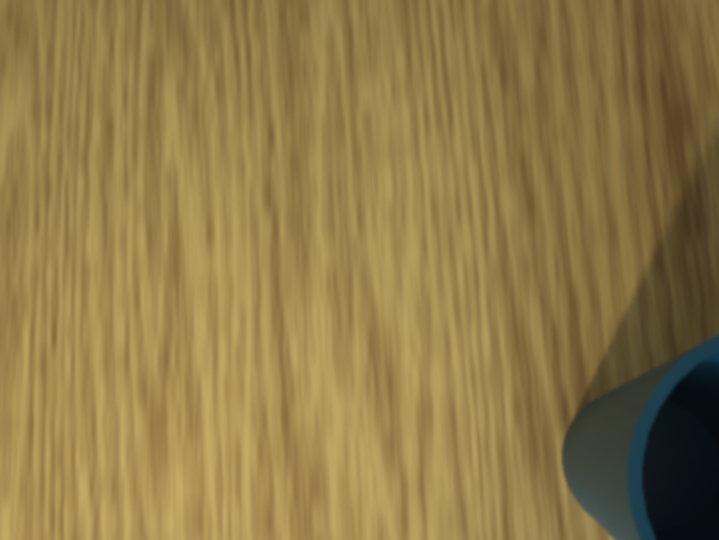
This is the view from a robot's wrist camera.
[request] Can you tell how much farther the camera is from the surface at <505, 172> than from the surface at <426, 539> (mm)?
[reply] about 37mm
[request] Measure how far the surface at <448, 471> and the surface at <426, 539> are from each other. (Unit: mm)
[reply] about 28mm
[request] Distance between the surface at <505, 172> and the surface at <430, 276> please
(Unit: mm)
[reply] about 52mm
